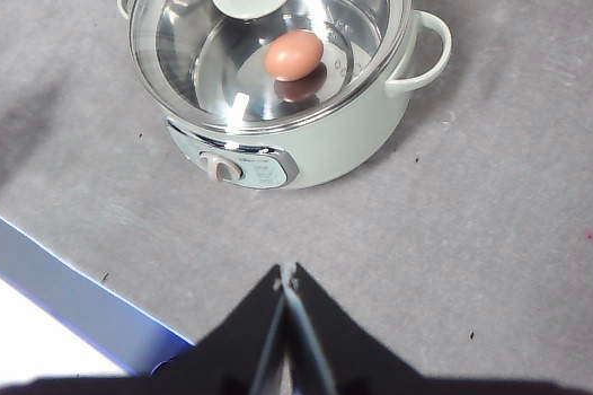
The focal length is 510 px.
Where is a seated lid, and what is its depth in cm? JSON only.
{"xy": [270, 16], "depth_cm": 40.7}
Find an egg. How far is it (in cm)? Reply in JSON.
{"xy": [292, 55], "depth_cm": 47.5}
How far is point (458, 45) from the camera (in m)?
0.54
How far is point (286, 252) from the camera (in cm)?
48.7
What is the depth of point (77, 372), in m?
0.48
